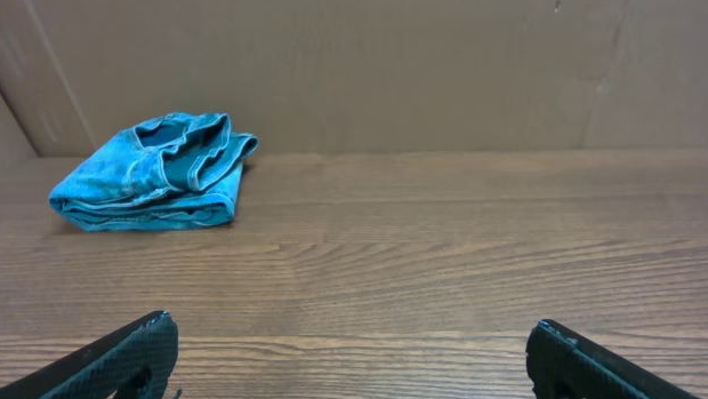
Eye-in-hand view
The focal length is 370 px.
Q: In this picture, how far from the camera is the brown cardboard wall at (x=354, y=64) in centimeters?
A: 54.3 cm
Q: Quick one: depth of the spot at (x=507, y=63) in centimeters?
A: 54.3 cm
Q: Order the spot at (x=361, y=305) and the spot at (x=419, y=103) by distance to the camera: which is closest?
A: the spot at (x=361, y=305)
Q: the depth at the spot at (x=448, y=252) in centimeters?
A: 38.7 cm
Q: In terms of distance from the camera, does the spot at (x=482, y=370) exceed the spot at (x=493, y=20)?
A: no
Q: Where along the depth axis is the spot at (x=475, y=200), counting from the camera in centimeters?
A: 47.7 cm
